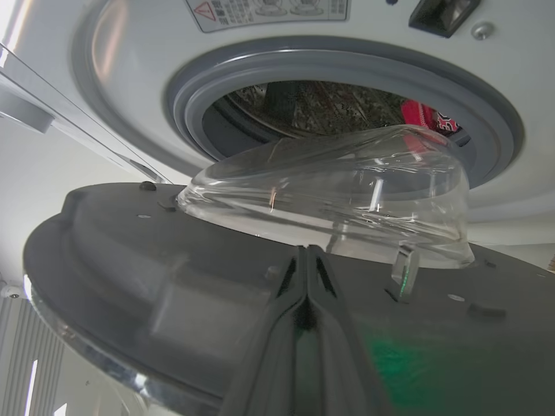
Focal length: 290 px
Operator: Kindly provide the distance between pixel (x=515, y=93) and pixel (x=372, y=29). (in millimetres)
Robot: approx. 90 millimetres
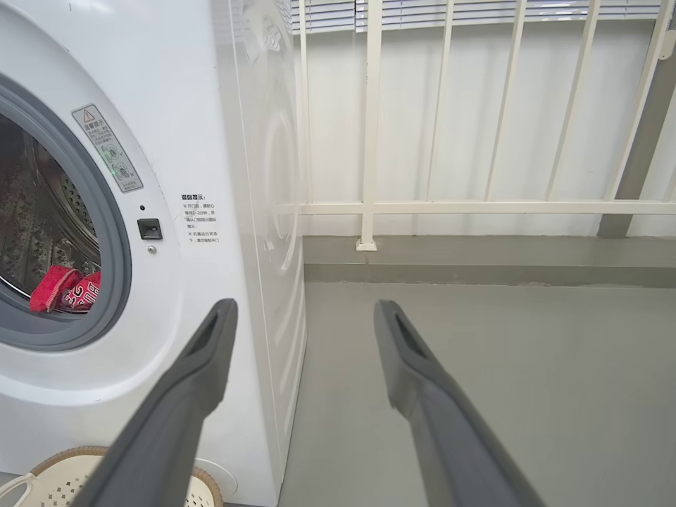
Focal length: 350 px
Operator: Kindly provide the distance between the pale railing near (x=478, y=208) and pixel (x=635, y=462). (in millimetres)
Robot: approx. 859 millimetres
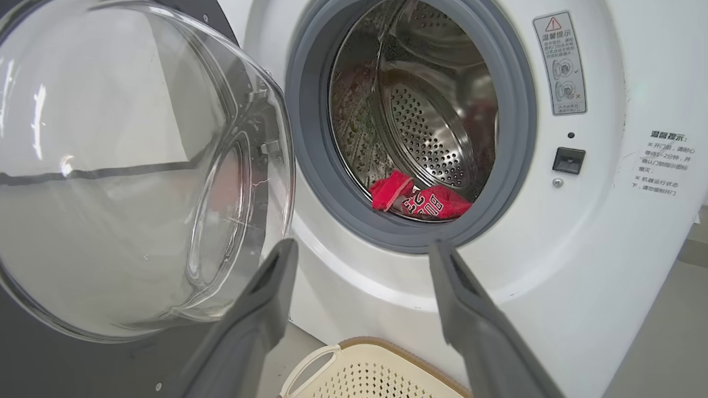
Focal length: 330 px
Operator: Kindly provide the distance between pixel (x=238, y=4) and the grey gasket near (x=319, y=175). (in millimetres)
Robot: approx. 256 millimetres
